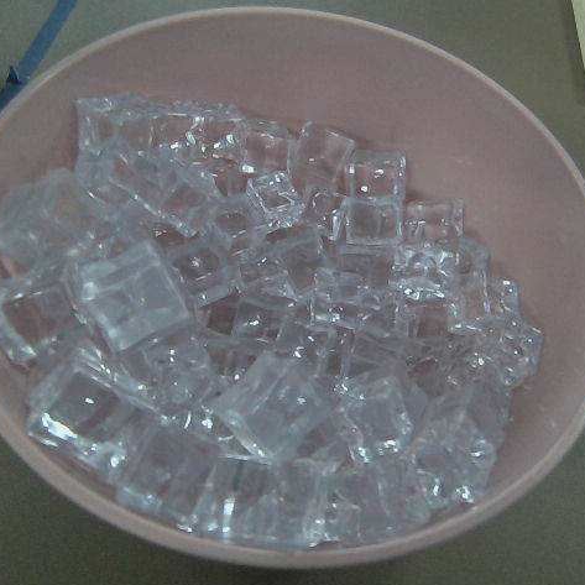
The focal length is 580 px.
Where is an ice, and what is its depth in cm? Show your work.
Location: (128, 293)
Edge pixels: (82, 314), (173, 278)
Span in pixels = sqrt((173 - 82)^2 + (314 - 278)^2) = 98 px
Real span: about 2.8 cm
Depth = focal length * real span / span in pixels = 580 * 2.8 / 98 = 16.6 cm
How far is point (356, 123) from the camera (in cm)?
25.5
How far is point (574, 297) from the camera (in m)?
0.201
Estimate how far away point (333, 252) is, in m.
0.231
